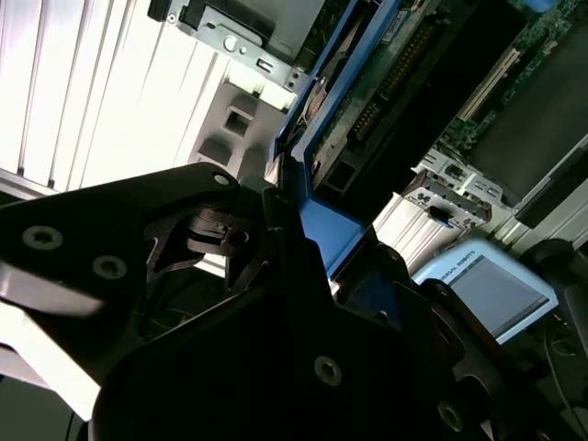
**what is distance between the surface at x=264, y=98 and the blue rail at x=335, y=231
In inches, please. Roughly is fine.**
The blue rail at x=335, y=231 lies at a distance from the surface at x=264, y=98 of about 13 inches.

**I'm trying to figure out how much farther back the surface at x=451, y=255 is than the surface at x=125, y=49. Any idea (inches)? Roughly is fine.**
From the viewpoint, the surface at x=451, y=255 is farther than the surface at x=125, y=49 by approximately 4 inches.

**How far does the camera sit from the surface at x=264, y=98 (inches)? Roughly is fine.**
The surface at x=264, y=98 is at a depth of 17 inches.

**How far off is the blue rail at x=335, y=231 from whoever took this picture (inches)? Roughly is fine.**
The range from the camera to the blue rail at x=335, y=231 is 5 inches.

**Check whether the distance from the camera to the surface at x=475, y=155 exceeds 7 inches. (Y/N)**
Y

**Tell me how far into the scene the surface at x=69, y=30 sits, measured from the camera. In inches, please. Roughly is fine.**
The camera's distance to the surface at x=69, y=30 comes out to 15 inches.

**Give the depth of the surface at x=162, y=132 relative to the camera. In inches, please. Roughly is fine.**
Looking through the camera, the surface at x=162, y=132 is about 18 inches away.

